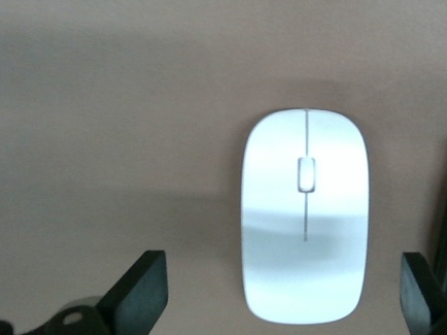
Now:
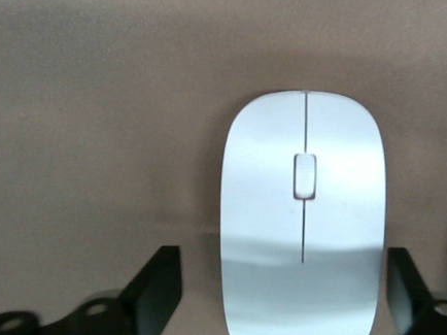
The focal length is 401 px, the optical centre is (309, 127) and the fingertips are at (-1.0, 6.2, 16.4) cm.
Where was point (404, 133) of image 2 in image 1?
[383, 141]
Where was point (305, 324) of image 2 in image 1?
[307, 291]
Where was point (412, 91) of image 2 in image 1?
[389, 108]
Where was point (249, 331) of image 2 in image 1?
[264, 298]
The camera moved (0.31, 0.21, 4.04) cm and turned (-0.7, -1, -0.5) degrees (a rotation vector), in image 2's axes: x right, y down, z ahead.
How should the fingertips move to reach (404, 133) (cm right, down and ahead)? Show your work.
Match in image 1: (383, 141)
Lens distortion: small
Corrected for the turn = (383, 141) rotated by (0.7, 1, 0.5) degrees = (390, 137)
Disparity in x = 390 − 404 = -14 px
Pixels from centre = 390 − 309 = 81 px
Depth = (focal length × move right − pixels from centre × move ahead) ÷ disparity = (401 × 0.31 − 81 × 4.04) ÷ (-14) = (124.31 − 327.24) ÷ (-14) = -202.93 ÷ (-14) = 14.5 cm
Right of the camera = (x − centre x) × depth ÷ focal length = (404 − 309) × 14.5 ÷ 401 = 3.4 cm
Down from the camera = (y − centre y) × depth ÷ focal length = (133 − 127) × 14.5 ÷ 401 = 0.2 cm
Offset = (right, down, depth) − fingertips = (3.4, 0.2, 14.5) − (-1.0, 6.2, 16.4) = (4.4, -6.0, -1.9) cm
Between the fingers? no
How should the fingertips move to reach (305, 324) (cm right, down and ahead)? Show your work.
Match in image 1: (307, 291)
Lens distortion: small
Corrected for the turn = (307, 291) rotated by (0.7, 1, 0.5) degrees = (313, 285)
Disparity in y = 285 − 324 = -39 px
Pixels from centre = 285 − 127 = 158 px
Depth = (focal length × move down − pixels from centre × move ahead) ÷ disparity = (401 × 0.21 − 158 × 4.04) ÷ (-39) = (84.21 − 638.32) ÷ (-39) = -554.11 ÷ (-39) = 14.2 cm
Right of the camera = (x − centre x) × depth ÷ focal length = (305 − 309) × 14.2 ÷ 401 = -0.1 cm
Down from the camera = (y − centre y) × depth ÷ focal length = (324 − 127) × 14.2 ÷ 401 = 7.0 cm
Offset = (right, down, depth) − fingertips = (-0.1, 7.0, 14.2) − (-1.0, 6.2, 16.4) = (0.9, 0.8, -2.2) cm
Between the fingers? yes
